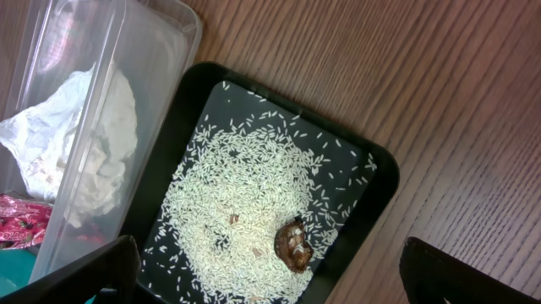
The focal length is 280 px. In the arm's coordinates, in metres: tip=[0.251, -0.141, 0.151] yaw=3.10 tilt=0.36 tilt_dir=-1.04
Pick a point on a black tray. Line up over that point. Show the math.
Black tray: pixel (207, 76)
Going straight down, the gripper lands at: (303, 167)
Offset right in the image ≈ -0.084 m
Offset up in the image ≈ 0.081 m
Image right, in the arm's axes = (cos(yaw), sin(yaw)) = (cos(3.10), sin(3.10)) = (-0.999, 0.042)
Image up, in the arm's axes = (-sin(yaw), cos(yaw)) = (-0.042, -0.999)
Move = offset right * image right + offset up * image up = -0.084 * (-0.999, 0.042) + 0.081 * (-0.042, -0.999) = (0.081, -0.084) m
Target = tip + move = (0.251, -0.141) + (0.081, -0.084) = (0.332, -0.225) m
Distance to move = sqrt(0.081^2 + (-0.084)^2) = 0.117 m
Lined up already (within 0.02 m)? 0.117 >= 0.02, so no
